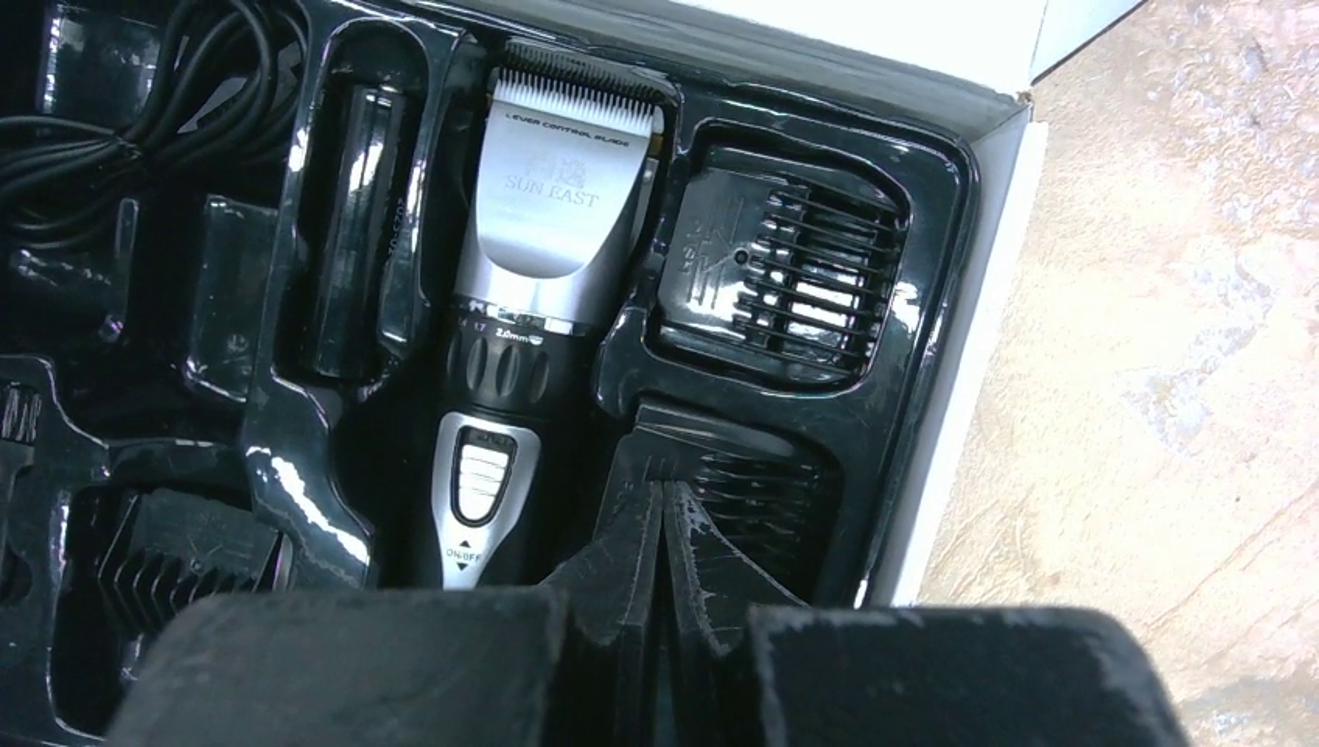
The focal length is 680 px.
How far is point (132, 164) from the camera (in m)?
0.164
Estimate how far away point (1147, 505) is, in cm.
20.5
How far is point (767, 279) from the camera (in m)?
0.158
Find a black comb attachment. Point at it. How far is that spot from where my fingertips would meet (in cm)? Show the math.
Where the fingertips would meet: at (663, 503), depth ≈ 14.8 cm
Black comb attachment: at (195, 551), depth ≈ 16.4 cm
Forward = object depth - fingertip depth = 16.4 - 14.8 = 1.6 cm
Right of the fingertips ≈ -11.5 cm
Down from the fingertips ≈ 1.5 cm
Straight-line distance = sqrt(forward^2 + right^2 + down^2) = sqrt(1.6^2 + (-11.5)^2 + 1.5^2) = 11.7 cm
